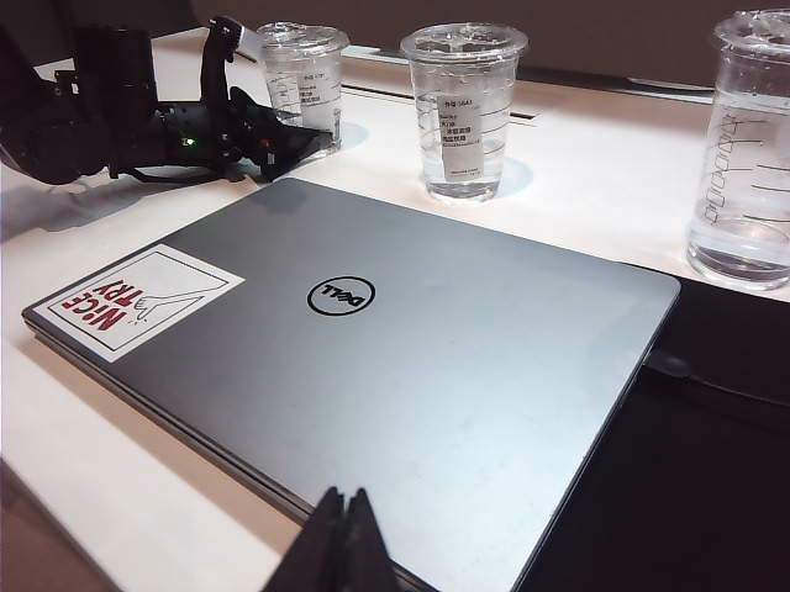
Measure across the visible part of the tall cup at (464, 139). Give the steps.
Actual size ≈ 13.6 cm
Edge pixels: (464, 24), (464, 201)
Size in the image = 201 − 24 = 177 px
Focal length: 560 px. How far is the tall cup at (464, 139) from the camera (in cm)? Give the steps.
Distance = focal length × actual size ÷ size in the image = 560 × 13.6 ÷ 177 = 43.0 cm
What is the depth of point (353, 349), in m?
0.29
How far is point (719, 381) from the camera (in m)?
0.28
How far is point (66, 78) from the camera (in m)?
0.44
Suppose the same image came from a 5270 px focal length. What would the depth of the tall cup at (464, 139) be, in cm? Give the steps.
Distance = focal length × actual size ÷ size in the image = 5270 × 13.6 ÷ 177 = 404.9 cm
